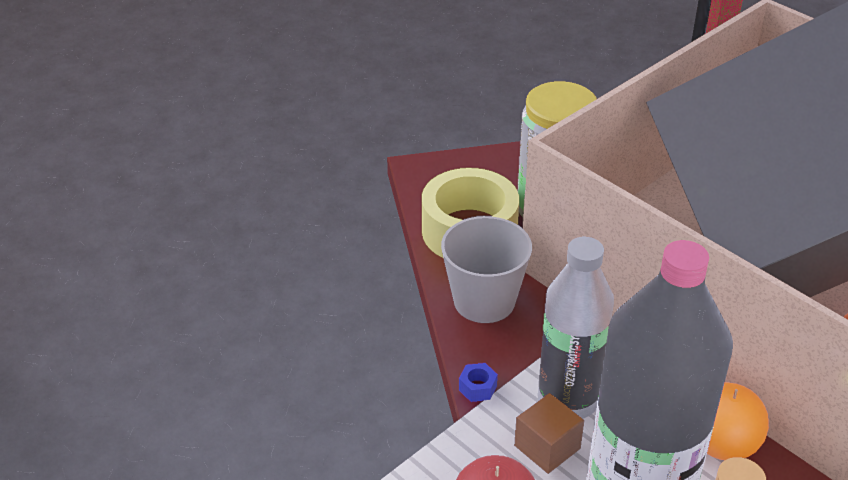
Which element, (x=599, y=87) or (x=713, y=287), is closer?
(x=713, y=287)

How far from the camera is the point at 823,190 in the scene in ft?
3.26

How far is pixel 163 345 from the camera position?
215.5cm

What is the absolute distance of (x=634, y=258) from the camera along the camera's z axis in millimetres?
1046

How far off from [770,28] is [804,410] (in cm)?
51.2

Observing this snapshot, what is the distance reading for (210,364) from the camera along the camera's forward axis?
211.6cm

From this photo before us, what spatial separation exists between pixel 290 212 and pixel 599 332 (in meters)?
1.56

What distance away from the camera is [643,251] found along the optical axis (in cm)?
103.2

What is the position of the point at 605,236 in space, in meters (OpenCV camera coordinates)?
(0.173, -0.003, 1.063)

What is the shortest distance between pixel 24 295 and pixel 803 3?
2.20m

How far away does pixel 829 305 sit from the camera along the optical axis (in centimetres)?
114.4

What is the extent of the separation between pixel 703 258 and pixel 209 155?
2002 mm

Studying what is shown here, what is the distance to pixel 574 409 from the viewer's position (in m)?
1.03

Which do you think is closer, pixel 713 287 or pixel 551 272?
pixel 713 287

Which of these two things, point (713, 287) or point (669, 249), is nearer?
point (669, 249)

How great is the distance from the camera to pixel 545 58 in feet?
9.57

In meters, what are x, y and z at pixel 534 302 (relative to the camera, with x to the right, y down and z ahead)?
(0.115, 0.065, 1.156)
